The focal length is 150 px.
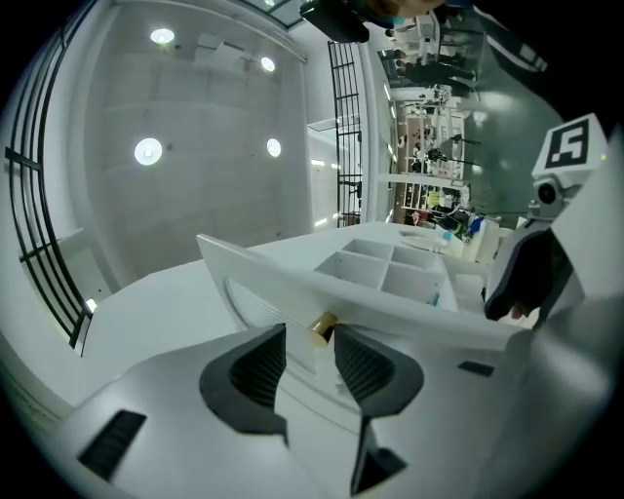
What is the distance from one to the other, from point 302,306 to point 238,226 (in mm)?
5450

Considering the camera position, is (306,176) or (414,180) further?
(306,176)

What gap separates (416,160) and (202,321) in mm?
5949

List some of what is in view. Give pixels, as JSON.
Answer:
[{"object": "small brass knob", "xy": [322, 330]}]

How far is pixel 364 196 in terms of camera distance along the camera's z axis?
4.619 m

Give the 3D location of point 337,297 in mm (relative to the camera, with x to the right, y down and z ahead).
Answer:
(21, 37, 110)

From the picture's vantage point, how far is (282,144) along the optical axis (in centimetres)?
508.2

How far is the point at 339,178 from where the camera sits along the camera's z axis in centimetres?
516.6

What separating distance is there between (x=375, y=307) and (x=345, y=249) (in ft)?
3.048

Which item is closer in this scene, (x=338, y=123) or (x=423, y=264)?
(x=423, y=264)

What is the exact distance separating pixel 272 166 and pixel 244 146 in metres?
1.356

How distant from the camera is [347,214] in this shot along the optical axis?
5542mm

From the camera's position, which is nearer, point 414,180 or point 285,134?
point 414,180

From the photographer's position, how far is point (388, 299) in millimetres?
99

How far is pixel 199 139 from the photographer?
310.6 cm

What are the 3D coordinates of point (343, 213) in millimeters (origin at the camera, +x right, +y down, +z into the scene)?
(1310, -1442, 5606)

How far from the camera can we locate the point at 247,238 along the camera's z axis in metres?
5.231

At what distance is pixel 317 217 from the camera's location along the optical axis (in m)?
6.561
